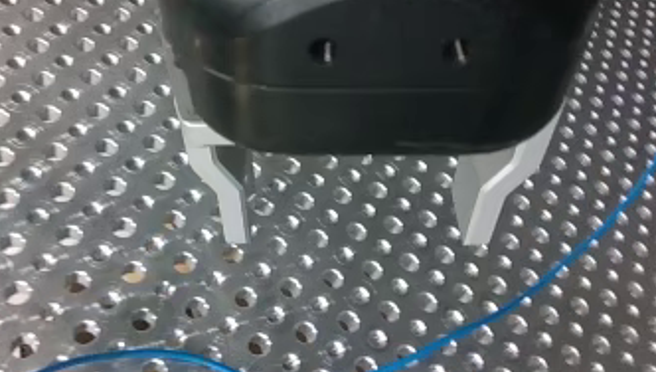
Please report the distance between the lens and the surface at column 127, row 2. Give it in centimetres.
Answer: 30.6 centimetres
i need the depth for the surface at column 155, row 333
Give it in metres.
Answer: 0.221 metres
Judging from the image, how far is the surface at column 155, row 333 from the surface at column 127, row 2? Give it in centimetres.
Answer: 17.5 centimetres
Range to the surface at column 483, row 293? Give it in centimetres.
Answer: 28.0 centimetres
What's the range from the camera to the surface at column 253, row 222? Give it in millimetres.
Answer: 261 millimetres
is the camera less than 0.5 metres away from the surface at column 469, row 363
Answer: yes
